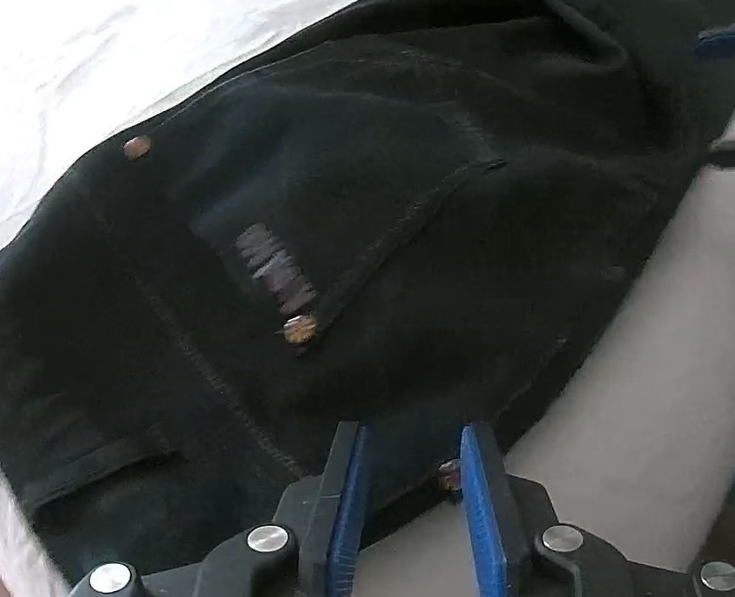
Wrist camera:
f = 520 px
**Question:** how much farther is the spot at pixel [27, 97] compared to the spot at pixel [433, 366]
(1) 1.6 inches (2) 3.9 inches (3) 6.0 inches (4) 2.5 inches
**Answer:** (3)

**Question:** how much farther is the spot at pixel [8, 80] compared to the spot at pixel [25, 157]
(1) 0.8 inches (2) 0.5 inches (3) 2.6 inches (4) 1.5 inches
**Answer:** (3)

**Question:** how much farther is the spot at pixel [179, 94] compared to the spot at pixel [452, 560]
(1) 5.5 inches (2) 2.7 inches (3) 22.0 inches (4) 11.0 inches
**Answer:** (1)

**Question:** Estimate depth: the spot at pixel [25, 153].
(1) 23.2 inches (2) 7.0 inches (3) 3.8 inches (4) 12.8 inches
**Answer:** (4)

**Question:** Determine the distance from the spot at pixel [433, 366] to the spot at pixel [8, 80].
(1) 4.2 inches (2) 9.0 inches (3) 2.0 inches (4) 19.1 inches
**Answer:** (4)

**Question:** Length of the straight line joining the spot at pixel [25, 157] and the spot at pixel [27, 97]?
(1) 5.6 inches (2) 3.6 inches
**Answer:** (2)

